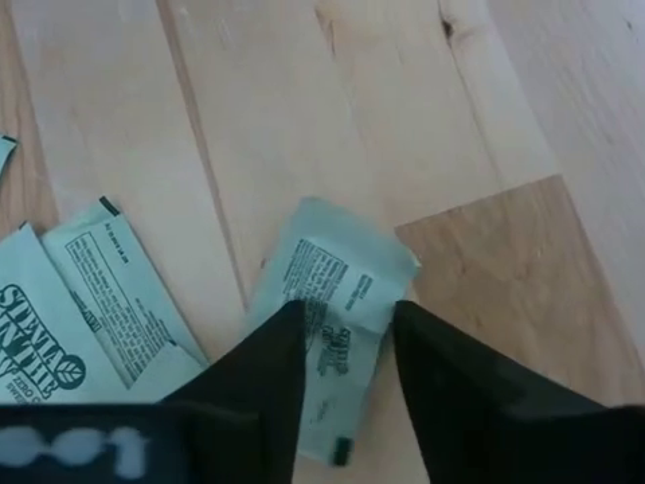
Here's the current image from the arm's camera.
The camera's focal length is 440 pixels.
Question: The spot at (x=441, y=311) is how far from the camera (centimetres)? Round it.
Answer: Close to 11 cm.

Question: What distance is the spot at (x=2, y=194) from the camera at (centimetres)? Round it.
Answer: Around 12 cm.

Question: Estimate the camera's range to the spot at (x=579, y=22). Use centimetres. Round it.
Answer: It's about 12 cm away.

Question: From where this photo was taken, how far away is the spot at (x=71, y=106) (centimetres)? Round it.
Answer: It's roughly 12 cm from the lens.

Question: Estimate the distance from the camera to the spot at (x=464, y=172). Use centimetres. Round it.
Answer: Depth: 11 cm.

Question: distance camera the spot at (x=71, y=124)
Use centimetres. Round it.
Answer: Roughly 12 cm.

Question: depth from camera for the spot at (x=18, y=331)
Use centimetres. Round it.
Answer: 11 cm.

Question: what is distance between the spot at (x=464, y=172) and the spot at (x=2, y=194)
Use centimetres. Round it.
Answer: approx 13 cm

